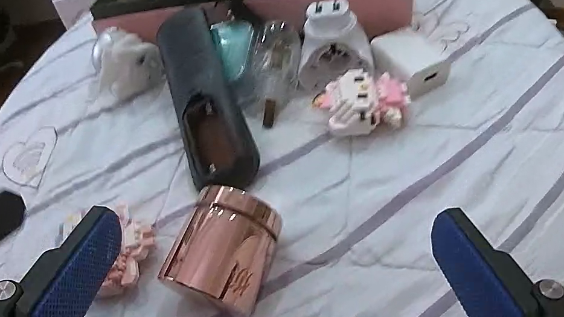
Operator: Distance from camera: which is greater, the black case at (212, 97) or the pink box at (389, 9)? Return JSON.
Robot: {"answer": "pink box"}
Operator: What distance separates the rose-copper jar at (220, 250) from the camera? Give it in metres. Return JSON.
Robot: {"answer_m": 0.153}
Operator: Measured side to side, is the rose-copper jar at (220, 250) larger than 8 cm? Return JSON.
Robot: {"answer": false}
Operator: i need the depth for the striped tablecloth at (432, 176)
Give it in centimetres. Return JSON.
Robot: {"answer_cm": 19.9}
